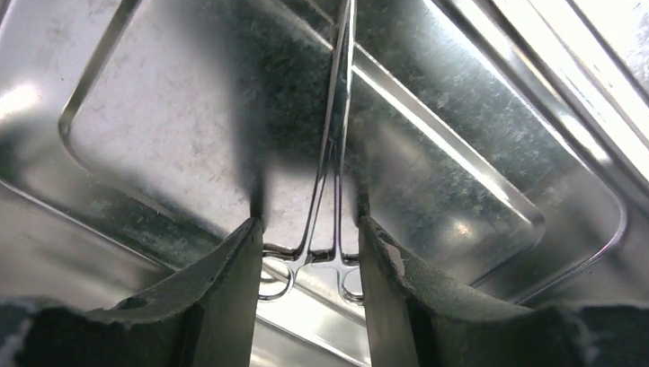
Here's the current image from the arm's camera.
[request] What's the camera depth reading for the surface at column 177, row 90? Use centimetres. Round it.
[reply] 13 cm
[request] Find out if the surface at column 352, row 33 is farther than 26 cm from the camera
Answer yes or no.
[reply] no
[request] In this picture, how far from the camera is the surface at column 629, row 17? Use centimetres. Round it.
[reply] 12 cm
[request] Tell me: the surface at column 493, row 56 or the surface at column 178, row 173, which is nearer the camera?
[reply] the surface at column 493, row 56
[request] Please estimate how far the surface at column 617, row 247 lies from the surface at column 177, row 90. Use centimetres. Round it.
[reply] 19 cm
[request] Along the optical axis, what's the offset from the surface at column 20, row 116 to the surface at column 617, row 247? Use centimetres. Round it.
[reply] 4 cm
